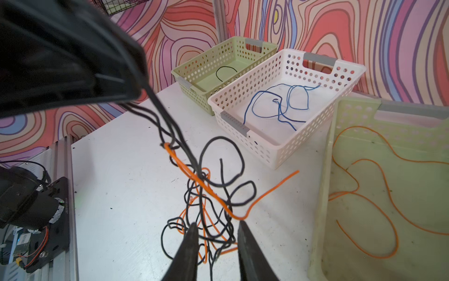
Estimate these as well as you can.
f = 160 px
Measured from the gripper fingertips, where does the grey strip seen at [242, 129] sit? Use inches and the camera axes x right, y down, z forward, and give x, y, z.
[2.0, -2.7, 8.0]
